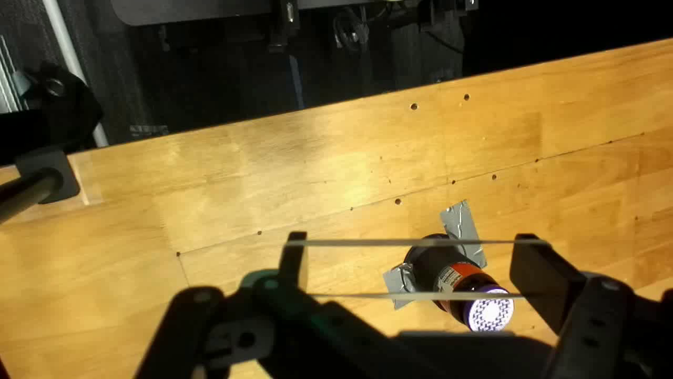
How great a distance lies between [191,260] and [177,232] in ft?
0.138

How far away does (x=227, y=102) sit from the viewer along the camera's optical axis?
4.106 feet

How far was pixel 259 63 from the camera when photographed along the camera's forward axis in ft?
4.079

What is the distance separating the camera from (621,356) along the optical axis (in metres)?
0.081

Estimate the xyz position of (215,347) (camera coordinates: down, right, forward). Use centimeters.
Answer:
(4.1, -3.2, 10.1)

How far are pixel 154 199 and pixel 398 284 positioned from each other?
0.357m

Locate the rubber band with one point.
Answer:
[358, 243]

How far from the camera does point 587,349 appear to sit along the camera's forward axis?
8.2 cm

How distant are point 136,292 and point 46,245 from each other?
0.113 meters

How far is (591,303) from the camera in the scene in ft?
0.328

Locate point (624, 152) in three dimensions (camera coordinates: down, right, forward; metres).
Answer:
(-0.064, 0.476, 0.641)

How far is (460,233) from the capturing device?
1.937 feet

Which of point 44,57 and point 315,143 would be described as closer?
point 315,143

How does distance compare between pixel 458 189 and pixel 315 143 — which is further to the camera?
pixel 458 189

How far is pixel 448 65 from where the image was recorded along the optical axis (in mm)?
1409

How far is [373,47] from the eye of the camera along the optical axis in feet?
4.324

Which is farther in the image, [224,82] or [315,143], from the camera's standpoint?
[224,82]

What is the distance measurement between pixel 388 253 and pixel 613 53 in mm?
458
